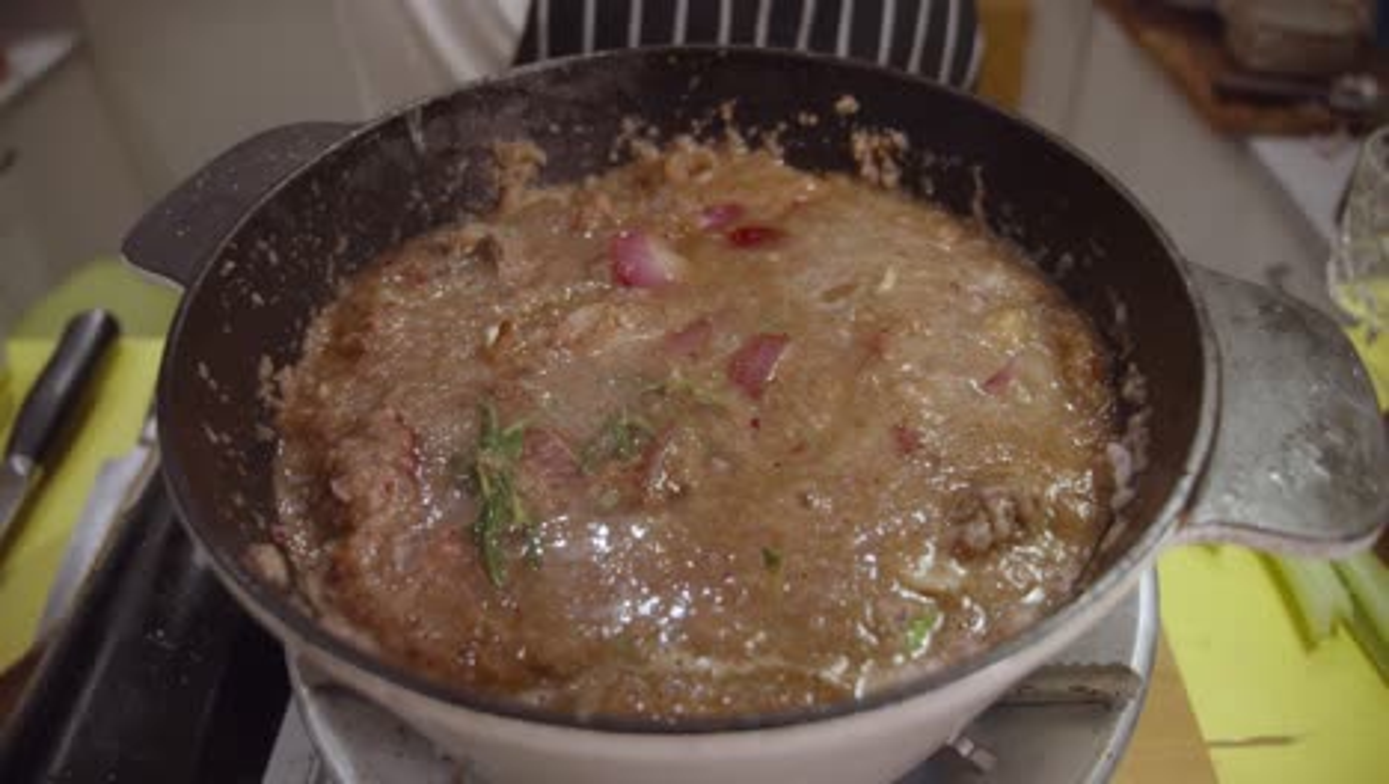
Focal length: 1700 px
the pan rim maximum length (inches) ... 9.8
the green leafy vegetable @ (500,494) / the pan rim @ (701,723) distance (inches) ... 5.4
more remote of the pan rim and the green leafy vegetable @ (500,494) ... green leafy vegetable
